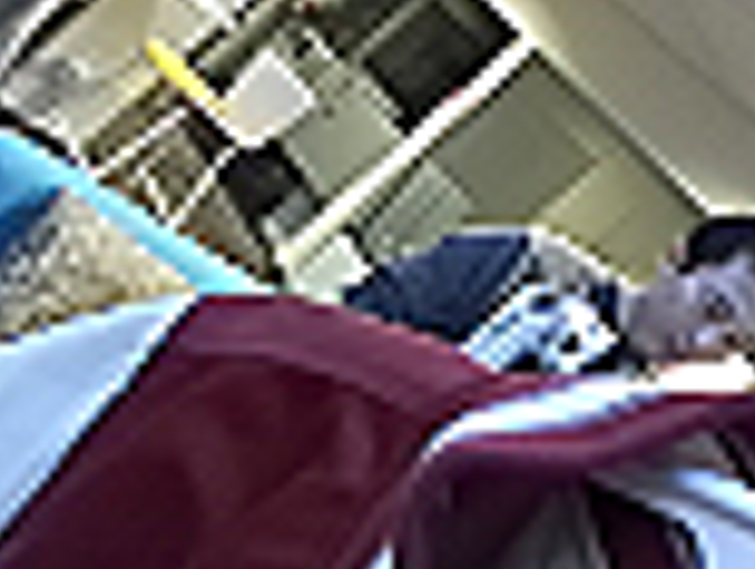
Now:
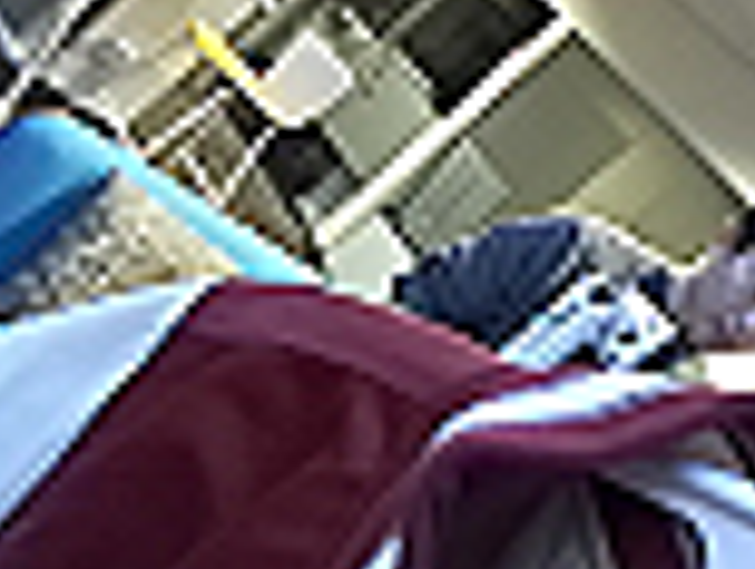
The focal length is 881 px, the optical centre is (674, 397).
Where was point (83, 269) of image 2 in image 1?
[25, 288]
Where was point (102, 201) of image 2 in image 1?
[47, 219]
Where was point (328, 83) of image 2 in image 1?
[288, 102]
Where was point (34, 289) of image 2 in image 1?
out of view
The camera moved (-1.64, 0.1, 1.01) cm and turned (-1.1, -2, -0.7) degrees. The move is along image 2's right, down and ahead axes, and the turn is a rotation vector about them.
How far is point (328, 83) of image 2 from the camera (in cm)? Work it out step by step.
Same point in image 1: (288, 102)
Lens distortion: small
With the camera's turn undone = (288, 102) rotated by (1.1, 2, 0.7) degrees = (325, 83)
Disparity in x = 325 - 328 = -3 px, too small to triangulate
Depth by eye: about 361.7 cm
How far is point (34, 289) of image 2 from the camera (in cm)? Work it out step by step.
Same point in image 1: out of view, so can't triangulate
Depth by eye: about 160.8 cm
